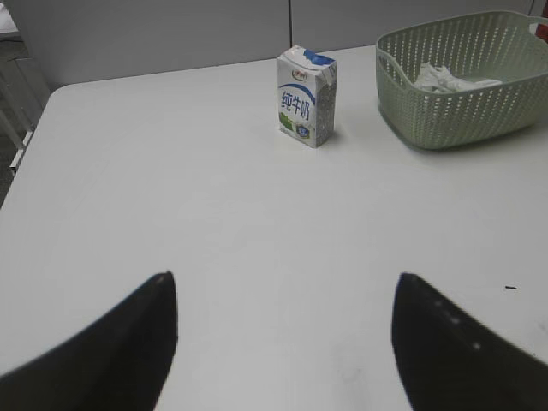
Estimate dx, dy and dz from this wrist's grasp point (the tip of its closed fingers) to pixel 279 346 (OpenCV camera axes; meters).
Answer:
(0.002, 0.099, 0.237)

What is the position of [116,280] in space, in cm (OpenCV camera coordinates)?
(-15.4, 8.7, 41.5)

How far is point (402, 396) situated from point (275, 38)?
1.831 feet

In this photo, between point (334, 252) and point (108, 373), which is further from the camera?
point (334, 252)

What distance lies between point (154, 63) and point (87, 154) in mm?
211

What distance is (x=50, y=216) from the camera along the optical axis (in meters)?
0.483

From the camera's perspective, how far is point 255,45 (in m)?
0.696

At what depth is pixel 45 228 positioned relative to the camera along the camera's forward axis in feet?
1.543

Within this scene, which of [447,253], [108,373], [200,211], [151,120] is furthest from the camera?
[151,120]

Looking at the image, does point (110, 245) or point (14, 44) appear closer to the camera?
point (110, 245)

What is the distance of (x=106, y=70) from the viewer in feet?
2.238

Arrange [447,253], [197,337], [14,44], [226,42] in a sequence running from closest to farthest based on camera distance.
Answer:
[197,337] → [447,253] → [226,42] → [14,44]

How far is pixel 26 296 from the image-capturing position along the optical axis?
1.340ft

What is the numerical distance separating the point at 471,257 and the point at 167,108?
448 mm

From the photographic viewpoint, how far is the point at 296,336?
0.362 metres

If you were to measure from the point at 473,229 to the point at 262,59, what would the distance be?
1.458 ft

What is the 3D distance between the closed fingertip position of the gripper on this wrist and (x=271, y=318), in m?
0.268

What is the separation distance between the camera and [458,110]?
1.520 feet

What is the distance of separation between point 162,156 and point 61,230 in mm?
149

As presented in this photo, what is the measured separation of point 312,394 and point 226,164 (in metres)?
0.288

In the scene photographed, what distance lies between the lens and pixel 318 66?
0.476 m

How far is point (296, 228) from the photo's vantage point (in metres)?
0.447

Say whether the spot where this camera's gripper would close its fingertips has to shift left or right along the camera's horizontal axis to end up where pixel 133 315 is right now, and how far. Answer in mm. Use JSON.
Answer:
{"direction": "left", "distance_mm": 33}

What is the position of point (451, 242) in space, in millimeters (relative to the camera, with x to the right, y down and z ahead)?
(176, 51, 421)

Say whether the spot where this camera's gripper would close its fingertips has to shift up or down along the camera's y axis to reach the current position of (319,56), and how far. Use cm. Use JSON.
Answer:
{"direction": "up", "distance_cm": 18.7}

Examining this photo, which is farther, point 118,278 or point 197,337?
point 118,278

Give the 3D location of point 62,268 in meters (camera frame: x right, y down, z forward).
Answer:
(-0.215, 0.078, 0.430)
